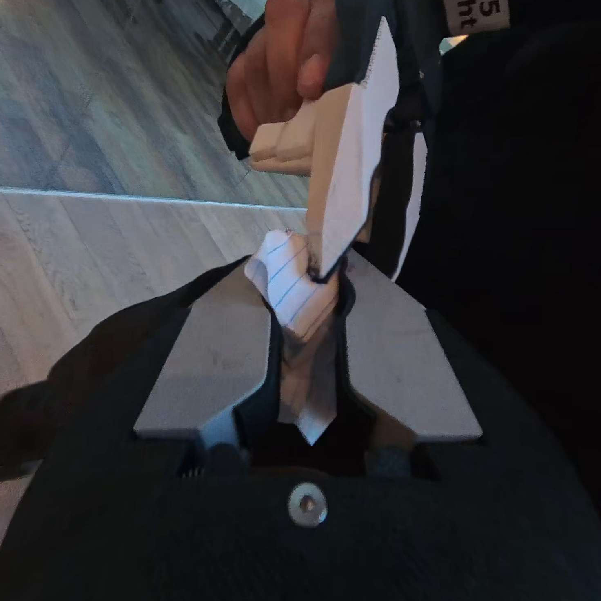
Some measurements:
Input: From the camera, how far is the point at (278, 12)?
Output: approximately 14.2 cm
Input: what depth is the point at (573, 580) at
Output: approximately 4.7 cm
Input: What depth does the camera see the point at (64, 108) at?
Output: approximately 152.2 cm
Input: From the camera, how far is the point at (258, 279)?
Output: approximately 10.4 cm
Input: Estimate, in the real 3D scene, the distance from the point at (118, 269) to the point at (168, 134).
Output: approximately 120.4 cm
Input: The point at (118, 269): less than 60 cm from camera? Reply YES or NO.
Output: NO
